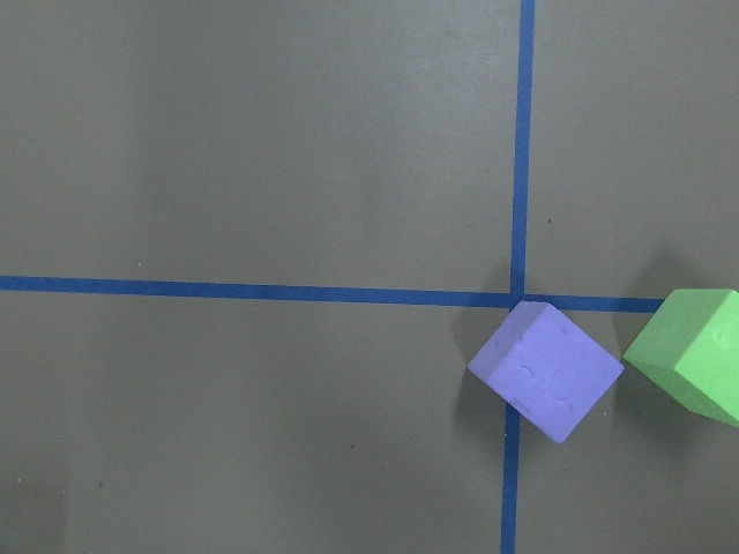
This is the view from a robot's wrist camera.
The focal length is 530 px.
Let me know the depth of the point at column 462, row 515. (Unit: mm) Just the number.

366

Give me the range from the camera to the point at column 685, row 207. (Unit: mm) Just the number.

372

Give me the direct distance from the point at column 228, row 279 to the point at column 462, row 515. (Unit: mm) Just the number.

229

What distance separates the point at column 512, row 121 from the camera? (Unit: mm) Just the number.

372

